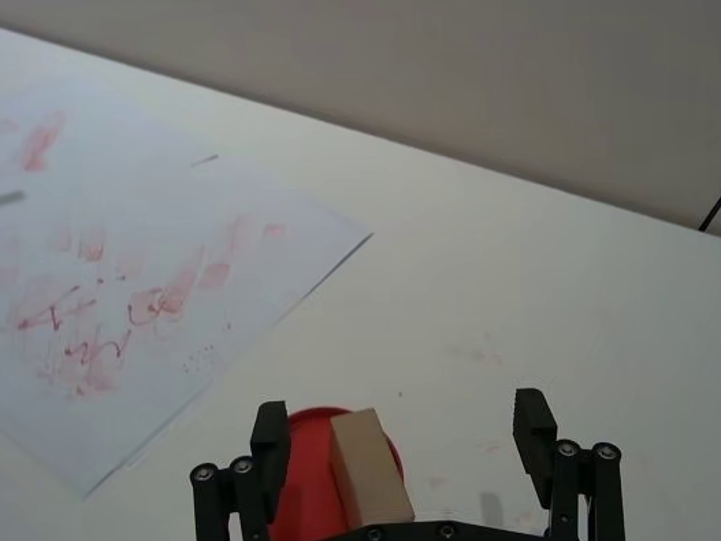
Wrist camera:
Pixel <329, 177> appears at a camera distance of 37 centimetres.
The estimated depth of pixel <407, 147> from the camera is 40 centimetres.
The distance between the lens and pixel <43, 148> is 36 centimetres.
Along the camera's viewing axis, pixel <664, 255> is 35 centimetres out.
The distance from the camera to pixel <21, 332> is 28 centimetres.
